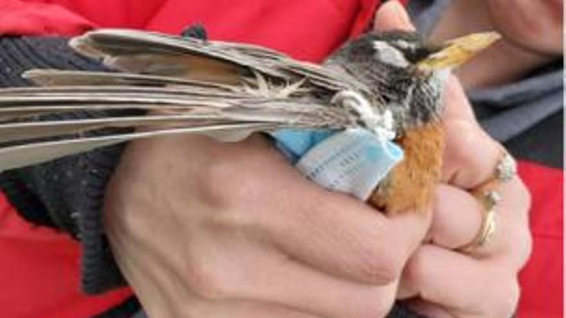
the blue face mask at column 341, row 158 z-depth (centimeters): 43.0
